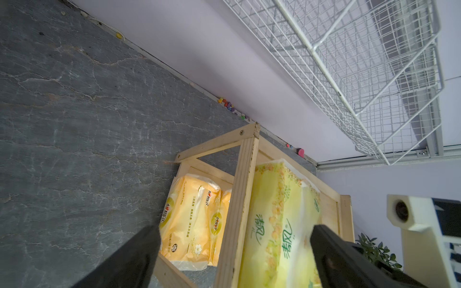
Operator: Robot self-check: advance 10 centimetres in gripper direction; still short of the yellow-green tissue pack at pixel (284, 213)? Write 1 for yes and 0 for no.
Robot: 0
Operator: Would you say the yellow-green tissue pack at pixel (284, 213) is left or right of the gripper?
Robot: right
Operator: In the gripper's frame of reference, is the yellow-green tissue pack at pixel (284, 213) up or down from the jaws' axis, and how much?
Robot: 3.7 centimetres down
